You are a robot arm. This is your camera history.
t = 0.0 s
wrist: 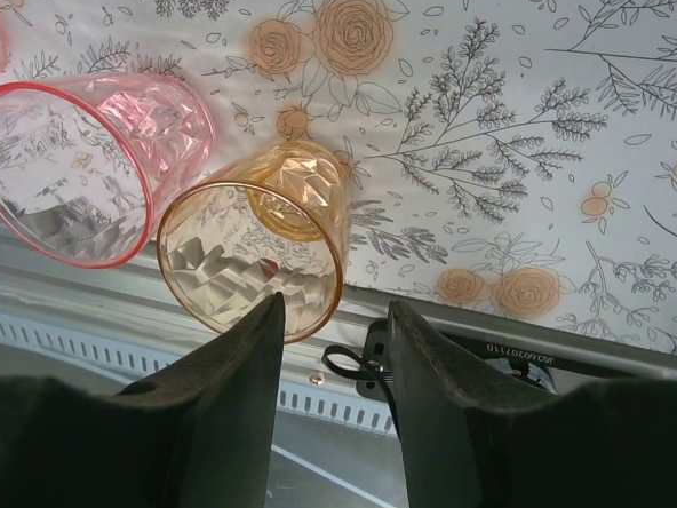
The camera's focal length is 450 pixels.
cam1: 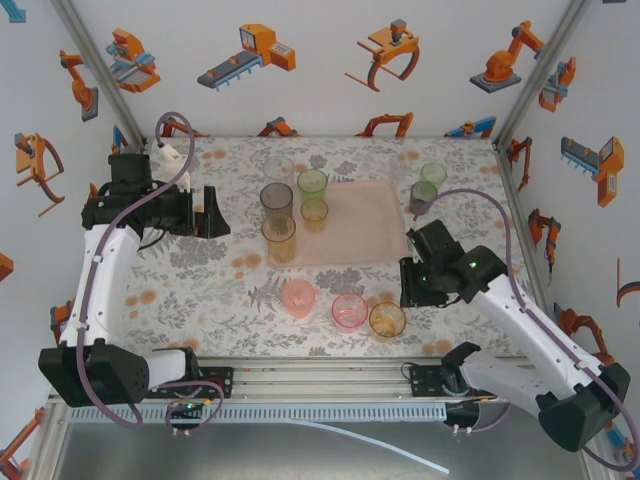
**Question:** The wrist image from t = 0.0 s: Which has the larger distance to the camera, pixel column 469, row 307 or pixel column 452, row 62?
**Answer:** pixel column 469, row 307

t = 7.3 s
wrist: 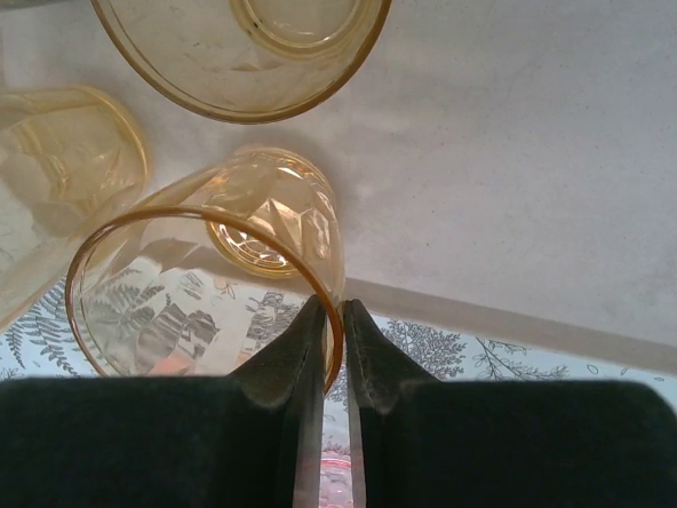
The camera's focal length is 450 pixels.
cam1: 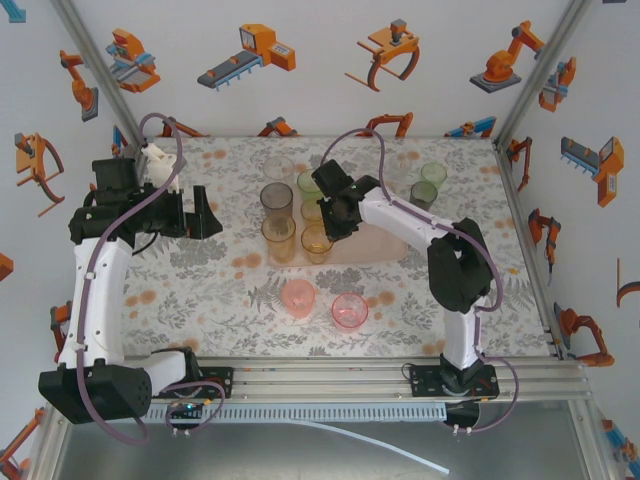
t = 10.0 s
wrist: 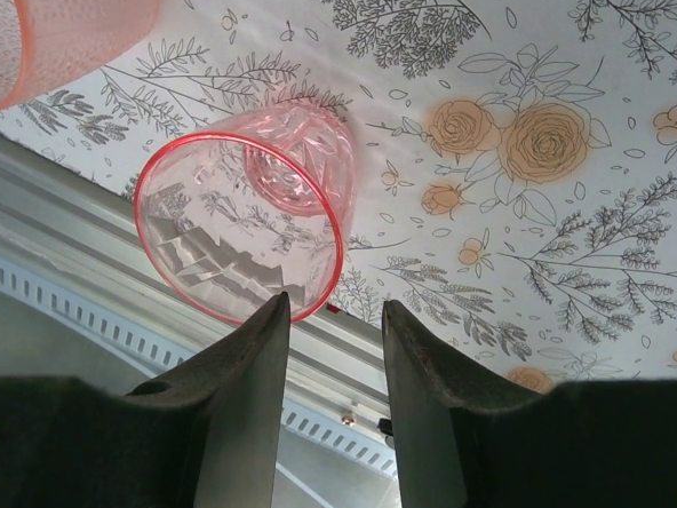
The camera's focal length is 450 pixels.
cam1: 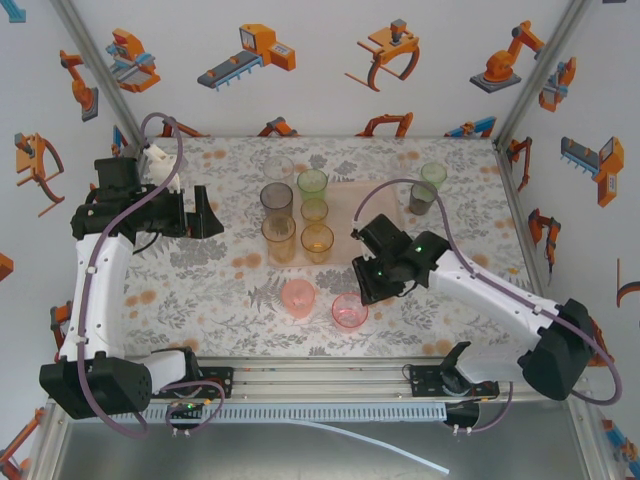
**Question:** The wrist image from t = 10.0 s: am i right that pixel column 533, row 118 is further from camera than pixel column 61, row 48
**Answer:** Yes

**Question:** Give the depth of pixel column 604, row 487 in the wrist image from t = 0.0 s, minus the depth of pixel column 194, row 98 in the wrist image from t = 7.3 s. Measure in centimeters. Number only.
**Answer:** -8.3

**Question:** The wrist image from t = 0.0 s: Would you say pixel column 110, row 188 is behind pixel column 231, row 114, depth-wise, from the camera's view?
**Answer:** Yes

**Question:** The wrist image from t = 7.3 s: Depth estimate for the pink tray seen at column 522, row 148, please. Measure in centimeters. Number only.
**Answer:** 18.3

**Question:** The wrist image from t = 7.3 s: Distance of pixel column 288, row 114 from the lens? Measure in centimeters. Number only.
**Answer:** 11.3

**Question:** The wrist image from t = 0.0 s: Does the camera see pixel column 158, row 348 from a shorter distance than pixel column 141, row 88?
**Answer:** No

